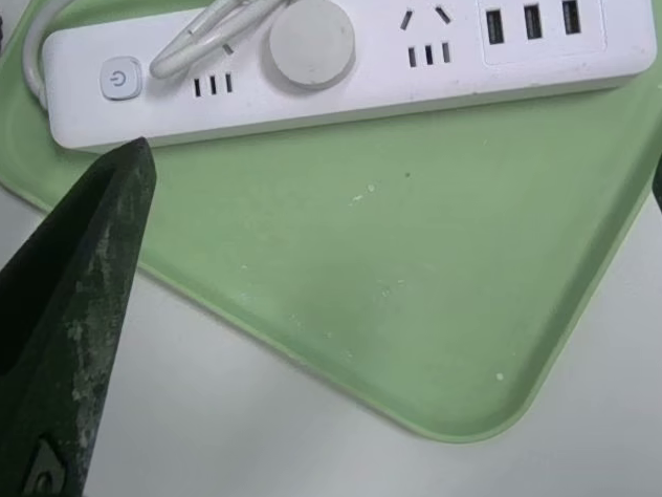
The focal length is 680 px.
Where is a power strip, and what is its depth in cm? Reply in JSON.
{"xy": [526, 28], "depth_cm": 25.2}
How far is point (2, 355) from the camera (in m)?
0.08
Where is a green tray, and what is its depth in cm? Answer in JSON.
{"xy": [395, 243], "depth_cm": 28.6}
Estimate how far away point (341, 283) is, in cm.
28.8
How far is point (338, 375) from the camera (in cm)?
28.9
